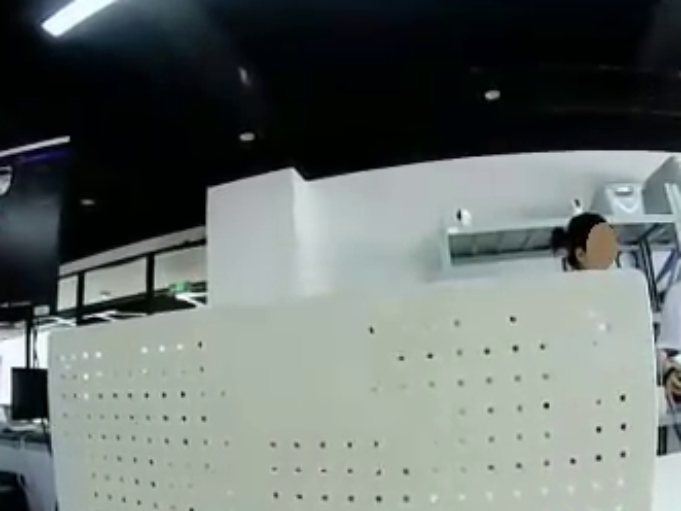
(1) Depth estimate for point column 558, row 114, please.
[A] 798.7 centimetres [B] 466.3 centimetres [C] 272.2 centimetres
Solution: C
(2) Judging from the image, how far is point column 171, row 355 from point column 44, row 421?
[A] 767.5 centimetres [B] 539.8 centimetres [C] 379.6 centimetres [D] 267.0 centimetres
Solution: D
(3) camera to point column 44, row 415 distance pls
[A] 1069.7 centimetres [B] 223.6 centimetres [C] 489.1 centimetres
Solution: B
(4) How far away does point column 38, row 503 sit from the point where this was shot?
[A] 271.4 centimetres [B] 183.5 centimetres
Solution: B
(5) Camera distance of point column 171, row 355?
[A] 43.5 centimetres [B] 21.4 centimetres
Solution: A
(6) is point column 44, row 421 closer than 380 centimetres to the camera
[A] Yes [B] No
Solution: A
